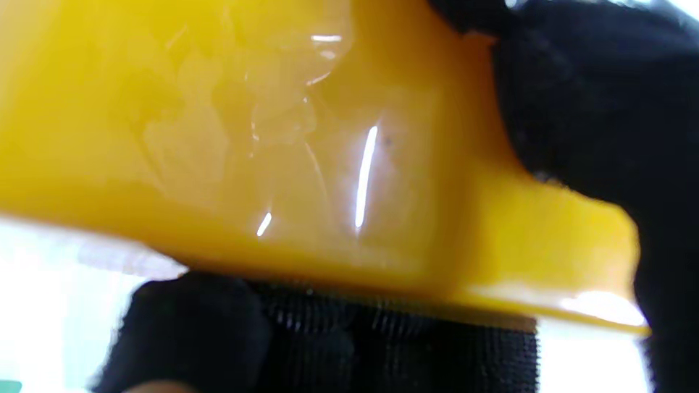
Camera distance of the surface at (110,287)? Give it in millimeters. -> Roughly 318 mm.
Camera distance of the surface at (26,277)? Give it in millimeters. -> Roughly 229 mm.
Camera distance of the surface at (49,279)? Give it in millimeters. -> Roughly 248 mm.
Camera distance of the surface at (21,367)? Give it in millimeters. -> Roughly 259 mm.
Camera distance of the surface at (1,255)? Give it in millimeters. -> Roughly 206 mm.
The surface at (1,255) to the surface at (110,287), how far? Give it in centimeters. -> About 12.1 cm.
